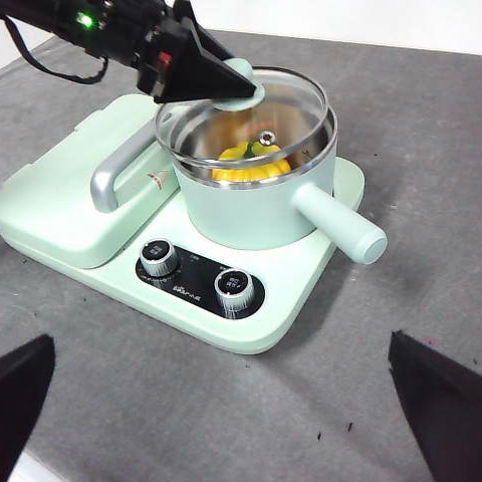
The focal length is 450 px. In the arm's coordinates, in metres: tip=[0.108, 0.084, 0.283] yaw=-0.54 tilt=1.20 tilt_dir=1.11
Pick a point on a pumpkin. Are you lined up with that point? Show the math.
Pumpkin: pixel (245, 174)
Going straight down, the gripper lands: below the image
Offset right in the image ~ -0.003 m
Offset up in the image ~ 0.242 m
Image right, in the arm's axes = (cos(yaw), sin(yaw)) = (cos(-0.54), sin(-0.54)) = (0.858, -0.514)
Image up, in the arm's axes = (-sin(yaw), cos(yaw)) = (0.514, 0.858)
Move = offset right * image right + offset up * image up = -0.003 * (0.858, -0.514) + 0.242 * (0.514, 0.858) = (0.122, 0.209) m
New position = tip + move = (0.108, 0.084) + (0.122, 0.209) = (0.230, 0.293) m
Distance to move = sqrt(0.122**2 + 0.209**2) = 0.242 m
Lined up (within 0.02 m)? 0.242 >= 0.02, so no
